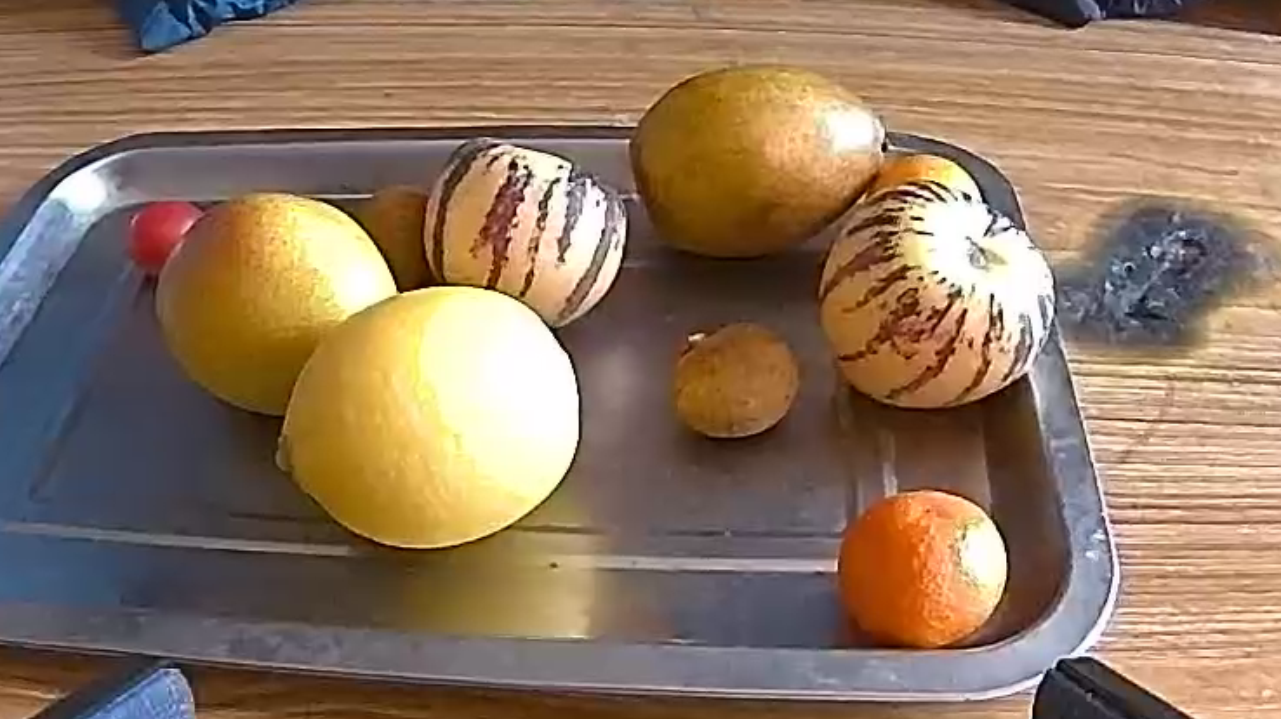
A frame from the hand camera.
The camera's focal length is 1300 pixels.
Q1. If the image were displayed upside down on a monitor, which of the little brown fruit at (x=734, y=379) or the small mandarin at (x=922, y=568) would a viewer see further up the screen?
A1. The small mandarin.

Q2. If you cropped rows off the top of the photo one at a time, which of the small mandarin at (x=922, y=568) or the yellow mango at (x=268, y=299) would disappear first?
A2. The yellow mango.

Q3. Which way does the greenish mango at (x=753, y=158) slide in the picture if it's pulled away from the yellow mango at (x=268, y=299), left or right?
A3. Right.

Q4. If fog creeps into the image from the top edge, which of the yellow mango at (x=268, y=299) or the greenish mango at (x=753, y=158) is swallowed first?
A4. The greenish mango.

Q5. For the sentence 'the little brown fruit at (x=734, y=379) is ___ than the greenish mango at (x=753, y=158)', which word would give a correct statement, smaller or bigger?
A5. Smaller.

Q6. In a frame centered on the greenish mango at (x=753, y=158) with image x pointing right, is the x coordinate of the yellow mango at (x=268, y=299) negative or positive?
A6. Negative.

